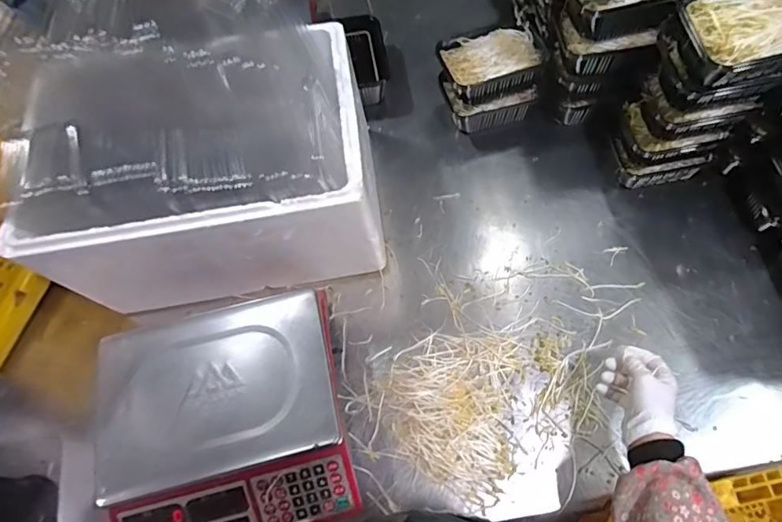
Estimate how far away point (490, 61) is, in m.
0.786
